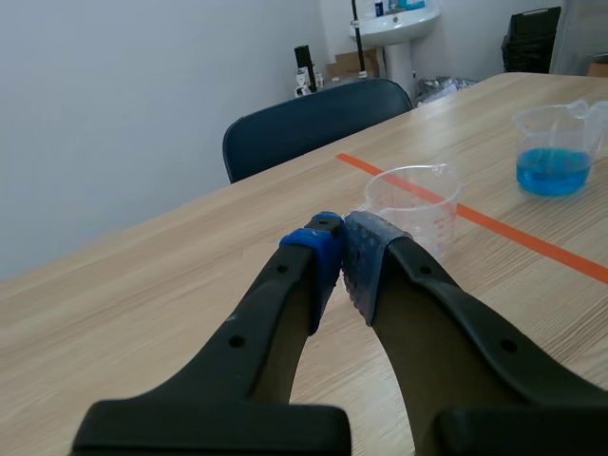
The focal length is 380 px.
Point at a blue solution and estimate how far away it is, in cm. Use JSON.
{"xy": [549, 171], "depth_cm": 43.5}
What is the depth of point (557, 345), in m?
0.30
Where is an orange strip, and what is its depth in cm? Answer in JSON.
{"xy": [554, 252], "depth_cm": 38.0}
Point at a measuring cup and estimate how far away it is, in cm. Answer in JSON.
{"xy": [412, 197], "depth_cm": 42.2}
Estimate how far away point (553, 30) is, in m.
2.06
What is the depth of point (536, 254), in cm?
38.4
